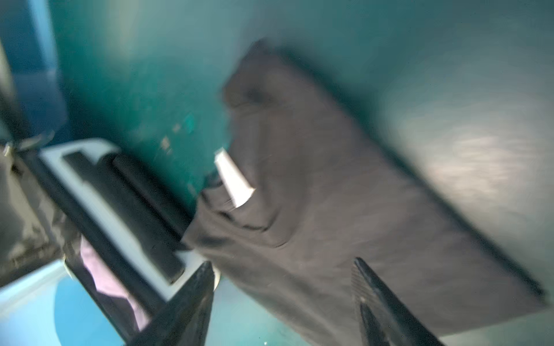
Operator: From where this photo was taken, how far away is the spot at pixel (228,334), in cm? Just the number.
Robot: 41.8
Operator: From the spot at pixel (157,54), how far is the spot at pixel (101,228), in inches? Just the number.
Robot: 7.9
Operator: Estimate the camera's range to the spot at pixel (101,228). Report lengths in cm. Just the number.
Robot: 23.2
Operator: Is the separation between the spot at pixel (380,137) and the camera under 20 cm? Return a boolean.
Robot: true
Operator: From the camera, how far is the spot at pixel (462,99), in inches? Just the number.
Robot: 4.2
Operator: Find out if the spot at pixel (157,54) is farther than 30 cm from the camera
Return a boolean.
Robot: false
